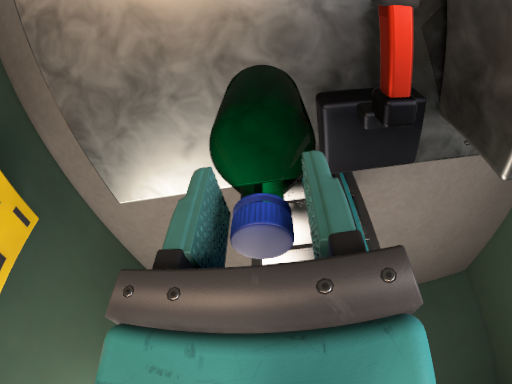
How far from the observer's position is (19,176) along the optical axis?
3.620 ft

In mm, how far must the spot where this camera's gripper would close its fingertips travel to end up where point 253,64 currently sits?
234

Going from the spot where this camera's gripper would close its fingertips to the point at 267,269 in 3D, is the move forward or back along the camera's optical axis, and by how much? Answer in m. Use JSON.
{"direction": "back", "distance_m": 0.065}

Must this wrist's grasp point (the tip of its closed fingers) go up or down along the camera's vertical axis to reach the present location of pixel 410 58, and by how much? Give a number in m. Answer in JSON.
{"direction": "up", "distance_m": 0.129}

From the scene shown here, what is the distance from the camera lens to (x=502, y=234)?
1.89 metres

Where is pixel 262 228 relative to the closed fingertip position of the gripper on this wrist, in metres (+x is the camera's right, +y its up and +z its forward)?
(-0.001, -0.017, -0.036)

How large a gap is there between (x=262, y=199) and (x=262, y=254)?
2.6 cm

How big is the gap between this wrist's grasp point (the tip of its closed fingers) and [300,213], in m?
1.09

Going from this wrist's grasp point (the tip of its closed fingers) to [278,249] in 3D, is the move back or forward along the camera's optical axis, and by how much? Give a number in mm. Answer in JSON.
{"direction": "back", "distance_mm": 25}

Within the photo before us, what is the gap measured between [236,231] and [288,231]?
2.1 centimetres

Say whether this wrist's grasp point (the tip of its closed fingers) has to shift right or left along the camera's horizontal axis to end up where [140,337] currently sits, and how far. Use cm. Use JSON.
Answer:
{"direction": "left", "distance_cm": 3.6}

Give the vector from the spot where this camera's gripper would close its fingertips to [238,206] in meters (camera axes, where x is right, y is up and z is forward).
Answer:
(-0.011, -0.009, -0.022)

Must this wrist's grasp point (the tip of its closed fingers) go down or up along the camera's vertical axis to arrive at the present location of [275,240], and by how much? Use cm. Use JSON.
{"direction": "down", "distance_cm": 2.3}

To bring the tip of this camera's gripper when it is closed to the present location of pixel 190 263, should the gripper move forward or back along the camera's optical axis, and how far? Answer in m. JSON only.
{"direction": "back", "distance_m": 0.043}

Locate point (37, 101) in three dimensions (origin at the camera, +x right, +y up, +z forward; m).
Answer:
(-1.489, 0.617, 1.102)

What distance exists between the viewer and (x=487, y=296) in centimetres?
207.3

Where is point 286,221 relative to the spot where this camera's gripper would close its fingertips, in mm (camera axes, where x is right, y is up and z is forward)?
(9, -15, -31)

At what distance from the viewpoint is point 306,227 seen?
1.27 m

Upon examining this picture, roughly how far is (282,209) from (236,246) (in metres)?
0.03

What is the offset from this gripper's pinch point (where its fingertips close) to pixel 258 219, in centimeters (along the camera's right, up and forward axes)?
(-0.3, -1.4, -3.6)
